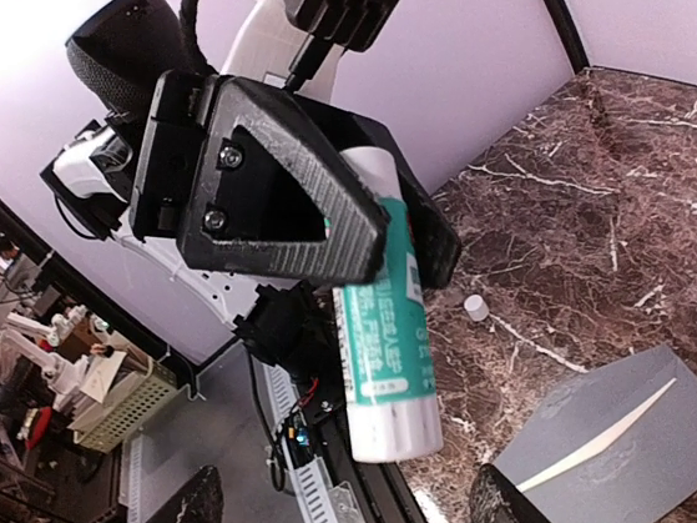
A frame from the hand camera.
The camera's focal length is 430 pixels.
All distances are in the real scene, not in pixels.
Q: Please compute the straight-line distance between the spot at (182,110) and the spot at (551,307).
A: I'd say 425 millimeters.
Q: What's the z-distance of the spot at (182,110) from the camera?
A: The spot at (182,110) sits about 139 millimeters away.
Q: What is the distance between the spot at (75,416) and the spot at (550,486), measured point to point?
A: My estimate is 844 millimeters.
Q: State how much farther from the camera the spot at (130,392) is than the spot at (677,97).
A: Around 214 millimeters, I think.
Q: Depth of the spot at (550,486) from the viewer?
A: About 309 millimeters from the camera.
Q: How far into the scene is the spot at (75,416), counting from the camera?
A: Approximately 709 millimeters.
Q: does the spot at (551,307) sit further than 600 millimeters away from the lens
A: No.
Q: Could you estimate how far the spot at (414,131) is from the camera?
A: About 709 millimeters from the camera.
